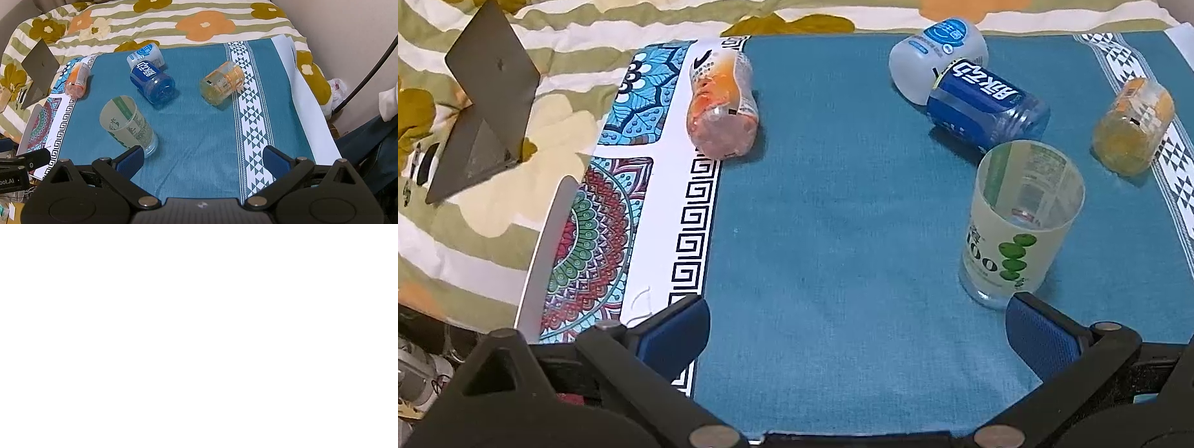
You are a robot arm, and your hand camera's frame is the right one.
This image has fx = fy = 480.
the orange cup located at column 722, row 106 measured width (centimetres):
5.4
